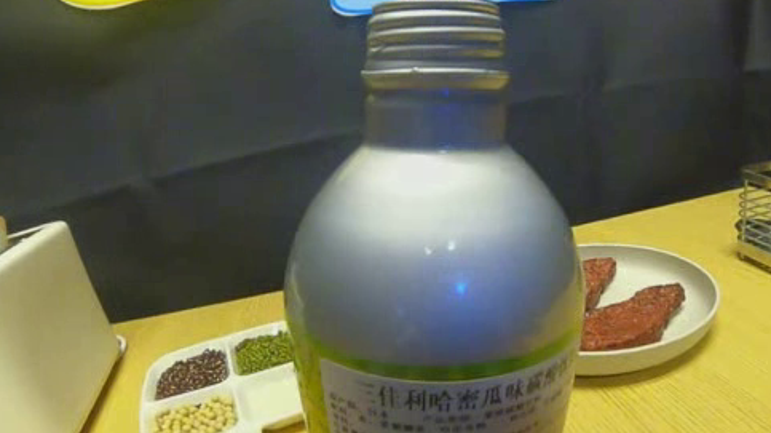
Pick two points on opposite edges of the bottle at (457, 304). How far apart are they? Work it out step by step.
Real span: about 5.7 cm
Edges: (293, 335), (580, 282)
Span in the image = sqrt((580 - 293)^2 + (335 - 282)^2) = 292 px
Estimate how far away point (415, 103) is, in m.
0.091
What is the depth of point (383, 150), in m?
0.097
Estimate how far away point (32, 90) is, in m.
0.481
